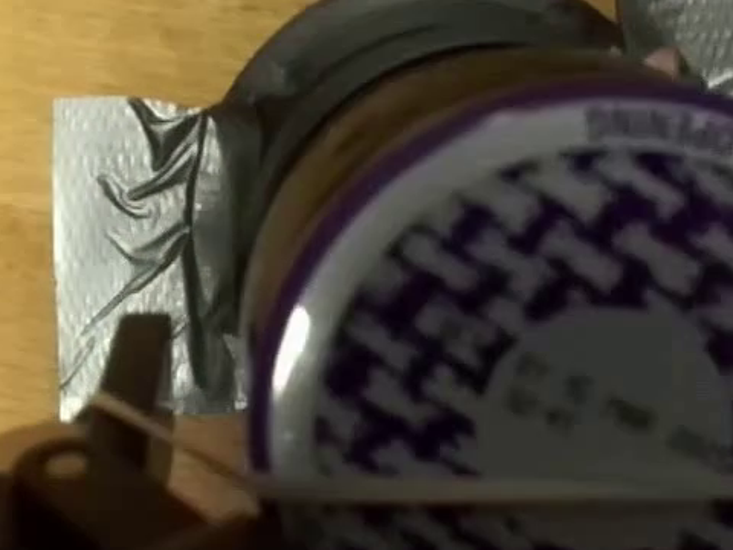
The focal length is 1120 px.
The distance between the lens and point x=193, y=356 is 243 millimeters.
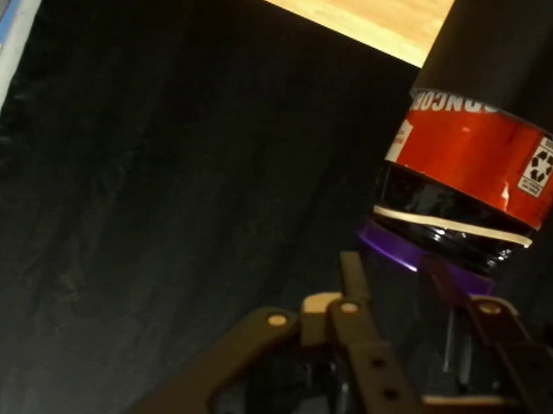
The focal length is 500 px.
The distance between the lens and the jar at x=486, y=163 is 182 millimeters.
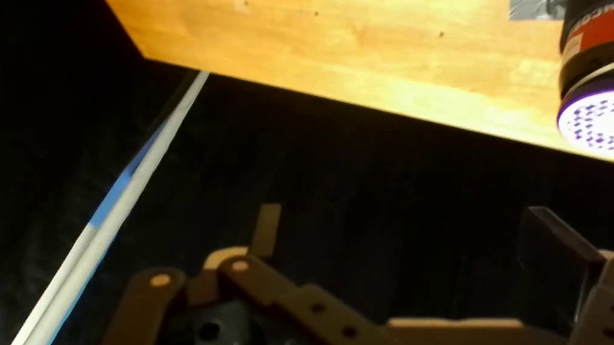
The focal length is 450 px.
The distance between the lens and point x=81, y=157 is 827 millimeters.
